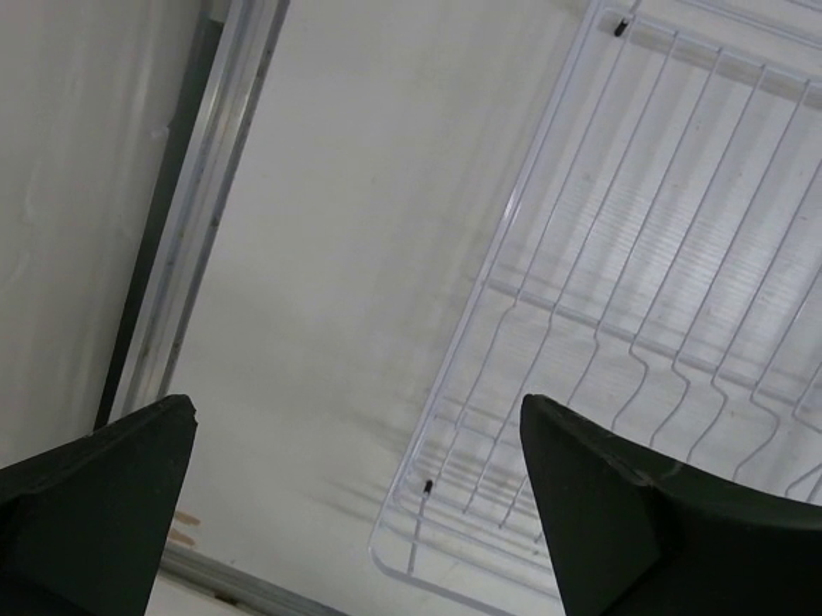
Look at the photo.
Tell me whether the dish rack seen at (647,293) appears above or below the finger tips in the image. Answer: above
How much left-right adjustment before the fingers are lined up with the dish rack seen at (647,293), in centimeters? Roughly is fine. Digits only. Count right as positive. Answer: 21
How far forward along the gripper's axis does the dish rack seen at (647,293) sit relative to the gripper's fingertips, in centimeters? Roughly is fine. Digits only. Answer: 20
